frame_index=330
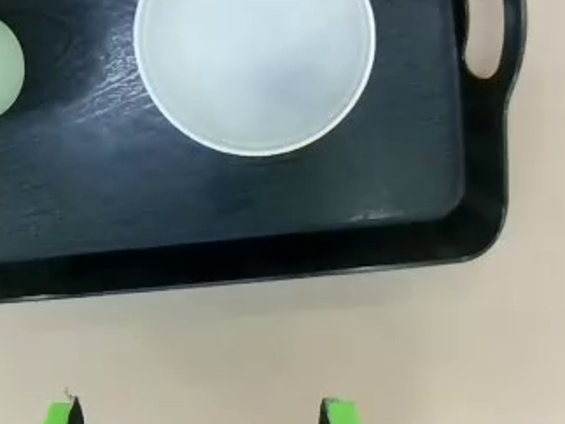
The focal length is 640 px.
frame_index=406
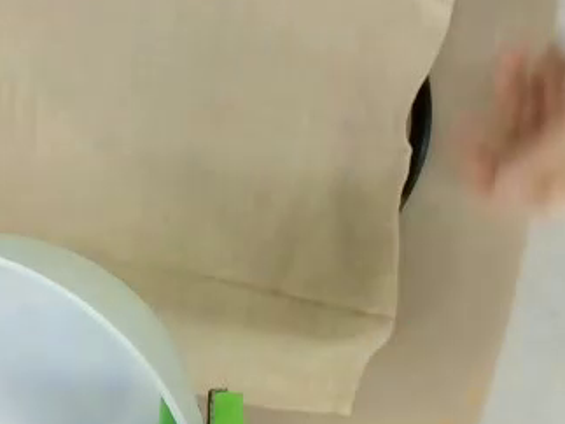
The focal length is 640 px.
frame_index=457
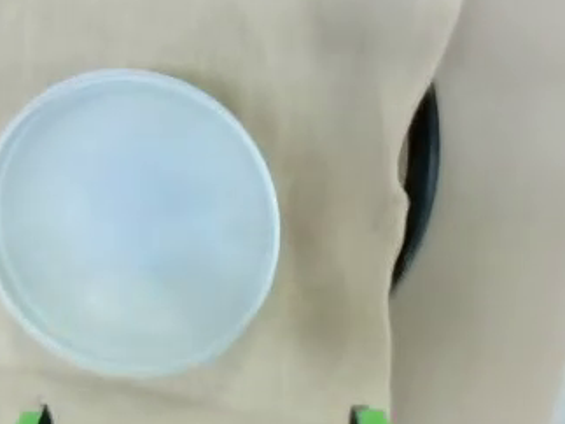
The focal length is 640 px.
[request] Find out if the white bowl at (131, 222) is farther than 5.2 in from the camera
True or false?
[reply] True
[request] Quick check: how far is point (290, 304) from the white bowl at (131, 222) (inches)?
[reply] 3.0
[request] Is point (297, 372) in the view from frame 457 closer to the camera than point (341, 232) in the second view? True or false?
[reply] True
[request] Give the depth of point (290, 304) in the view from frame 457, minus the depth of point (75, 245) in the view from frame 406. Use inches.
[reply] -6.0
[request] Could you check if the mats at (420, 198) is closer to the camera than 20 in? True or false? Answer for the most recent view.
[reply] True
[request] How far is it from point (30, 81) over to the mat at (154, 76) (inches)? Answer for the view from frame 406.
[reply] 3.5
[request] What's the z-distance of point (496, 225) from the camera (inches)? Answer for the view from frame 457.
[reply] 10.9
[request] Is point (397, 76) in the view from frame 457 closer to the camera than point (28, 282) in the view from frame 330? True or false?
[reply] True
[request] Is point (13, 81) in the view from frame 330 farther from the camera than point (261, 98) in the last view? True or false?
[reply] True
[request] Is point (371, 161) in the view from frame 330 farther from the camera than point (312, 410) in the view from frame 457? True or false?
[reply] True
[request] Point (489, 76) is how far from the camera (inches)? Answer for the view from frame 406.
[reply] 16.3
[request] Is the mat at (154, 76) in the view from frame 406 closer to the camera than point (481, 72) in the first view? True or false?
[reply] False
